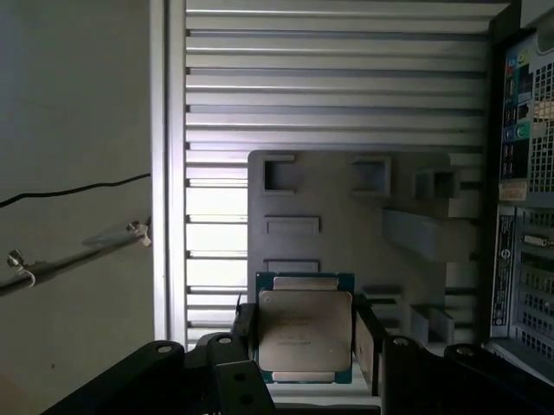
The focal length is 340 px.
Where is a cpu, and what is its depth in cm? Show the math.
Location: (305, 334)
Edges: (305, 273), (305, 382)
Apparent span = 382 - 273 = 109 px
True span ≈ 5.0 cm
Depth = focal length × true span / apparent span = 340 × 5.0 / 109 = 15.6 cm
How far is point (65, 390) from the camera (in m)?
1.259
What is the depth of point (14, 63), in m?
1.175
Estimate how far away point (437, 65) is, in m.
0.362
